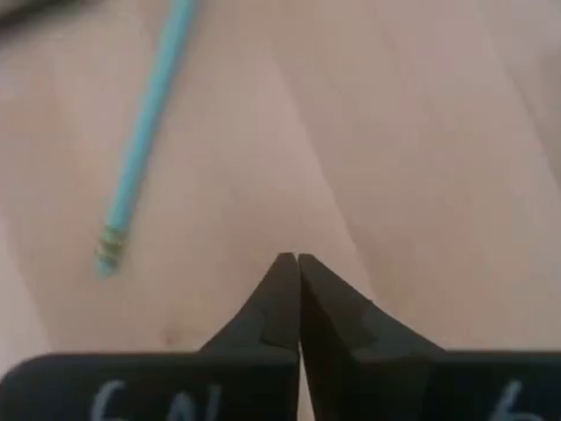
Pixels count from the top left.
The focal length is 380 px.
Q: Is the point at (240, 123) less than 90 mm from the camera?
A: No
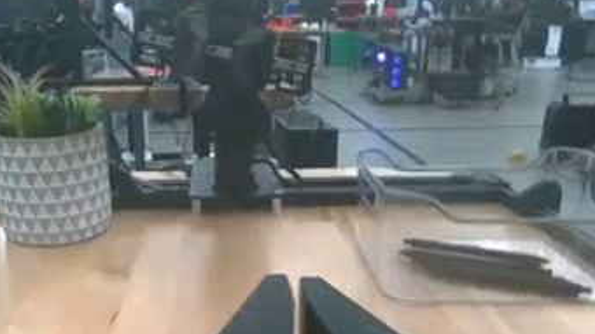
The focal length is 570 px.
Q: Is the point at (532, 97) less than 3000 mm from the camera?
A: No
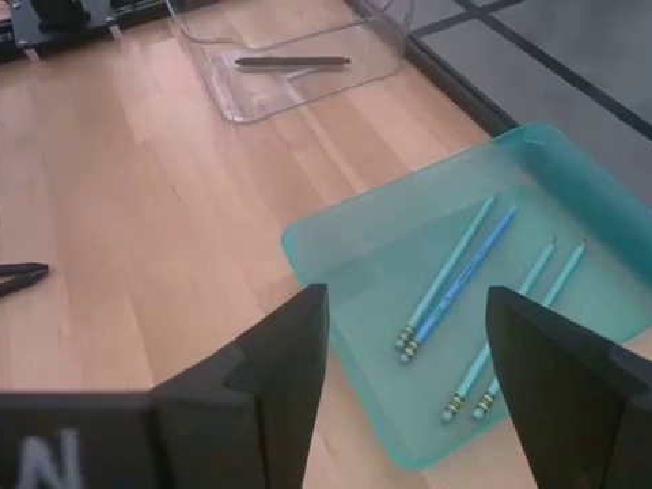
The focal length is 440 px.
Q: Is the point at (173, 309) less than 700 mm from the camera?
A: Yes
